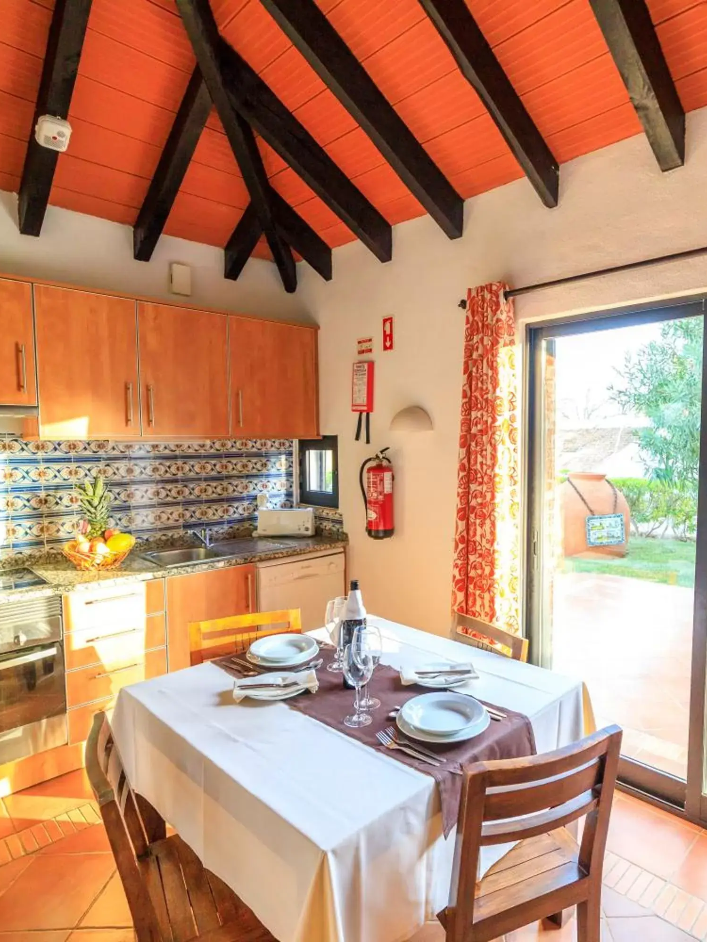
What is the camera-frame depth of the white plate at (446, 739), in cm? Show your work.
Opposite edges: (395, 724), (491, 720)
Physical size across the view: about 25.5 cm
Size in the image = sqrt((491 - 395)^2 + (724 - 720)^2) = 96 px
Focal length: about 560 px
Depth = focal length * physical size / size in the image = 560 * 25.5 / 96 = 148.8 cm
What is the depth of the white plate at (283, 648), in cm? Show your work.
Opposite edges: (246, 654), (319, 648)
Physical size across the view: about 26.8 cm
Size in the image = sqrt((319 - 246)^2 + (654 - 648)^2) = 73 px
Depth = focal length * physical size / size in the image = 560 * 26.8 / 73 = 205.6 cm
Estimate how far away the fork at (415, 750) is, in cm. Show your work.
Opposite edges: (379, 731), (440, 767)
Physical size across the view: about 18.6 cm
Size in the image = sqrt((440 - 379)^2 + (767 - 731)^2) = 71 px
Depth = focal length * physical size / size in the image = 560 * 18.6 / 71 = 146.7 cm
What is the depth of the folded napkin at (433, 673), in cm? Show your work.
Opposite edges: (400, 677), (475, 673)
Physical size across the view: about 25.5 cm
Size in the image = sqrt((475 - 400)^2 + (677 - 673)^2) = 75 px
Depth = focal length * physical size / size in the image = 560 * 25.5 / 75 = 190.4 cm
